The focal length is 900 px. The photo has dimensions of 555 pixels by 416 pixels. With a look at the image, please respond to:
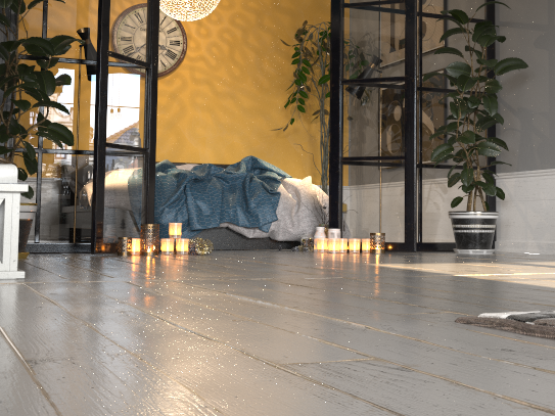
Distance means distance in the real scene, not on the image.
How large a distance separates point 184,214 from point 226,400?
5.45 metres

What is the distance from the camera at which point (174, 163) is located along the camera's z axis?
28.4ft

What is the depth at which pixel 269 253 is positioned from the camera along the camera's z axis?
5.94 meters

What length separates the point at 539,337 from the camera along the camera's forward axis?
5.11 feet

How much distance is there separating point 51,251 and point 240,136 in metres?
3.55

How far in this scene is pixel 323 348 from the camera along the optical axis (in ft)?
4.73

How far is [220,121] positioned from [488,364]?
7.77 m

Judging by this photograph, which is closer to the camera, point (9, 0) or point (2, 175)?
point (2, 175)

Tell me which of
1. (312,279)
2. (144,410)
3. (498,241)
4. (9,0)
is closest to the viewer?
(144,410)

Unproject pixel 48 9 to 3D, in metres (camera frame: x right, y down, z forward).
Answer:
(-1.44, -1.25, 5.75)

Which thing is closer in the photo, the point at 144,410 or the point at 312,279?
the point at 144,410

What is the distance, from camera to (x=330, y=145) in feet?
21.1

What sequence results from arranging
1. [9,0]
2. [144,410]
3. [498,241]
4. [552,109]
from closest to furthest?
[144,410], [9,0], [552,109], [498,241]

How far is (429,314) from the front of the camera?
198cm

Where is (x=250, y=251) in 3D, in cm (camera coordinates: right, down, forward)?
(-18, 30, 638)

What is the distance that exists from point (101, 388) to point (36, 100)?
490 centimetres

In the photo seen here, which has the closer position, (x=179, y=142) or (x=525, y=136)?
(x=525, y=136)

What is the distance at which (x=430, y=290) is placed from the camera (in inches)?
106

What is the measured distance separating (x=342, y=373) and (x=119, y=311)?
3.12 ft

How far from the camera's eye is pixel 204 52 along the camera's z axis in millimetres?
8865

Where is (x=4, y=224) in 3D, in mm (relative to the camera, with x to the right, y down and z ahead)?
(-927, 52, 3172)

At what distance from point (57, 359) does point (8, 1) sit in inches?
166

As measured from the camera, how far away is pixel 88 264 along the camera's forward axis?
4288 mm
